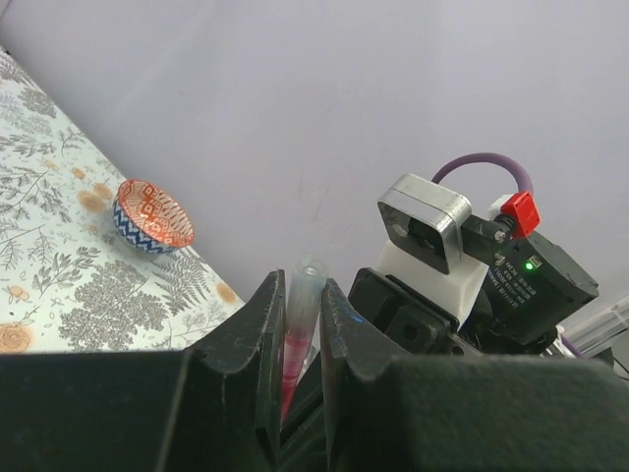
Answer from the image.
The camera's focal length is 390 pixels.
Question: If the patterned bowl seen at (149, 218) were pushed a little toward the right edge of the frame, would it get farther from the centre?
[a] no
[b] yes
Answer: [a] no

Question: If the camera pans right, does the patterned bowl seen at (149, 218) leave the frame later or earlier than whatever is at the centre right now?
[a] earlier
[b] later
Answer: [a] earlier

